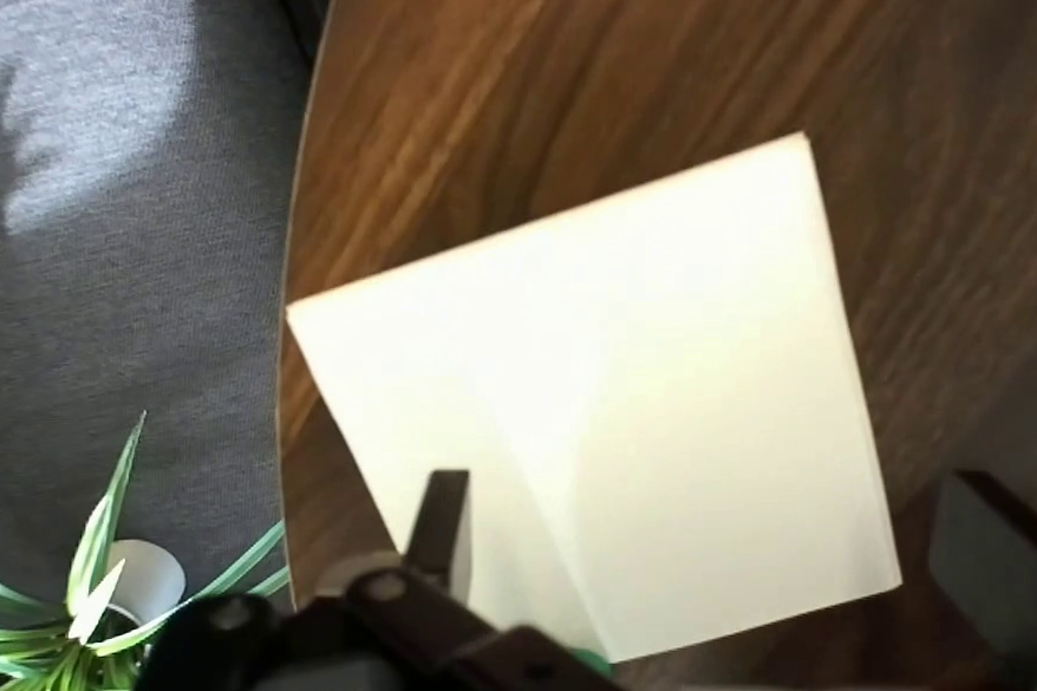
**Question:** How wide is the white napkin seen at (x=598, y=359) from the gripper's point of view? I need it in centimeters. Round it.
**Answer:** about 12cm

**Question:** distance from camera to the white napkin seen at (x=598, y=359)? I need it in centimeters. Round it.
**Answer:** about 21cm

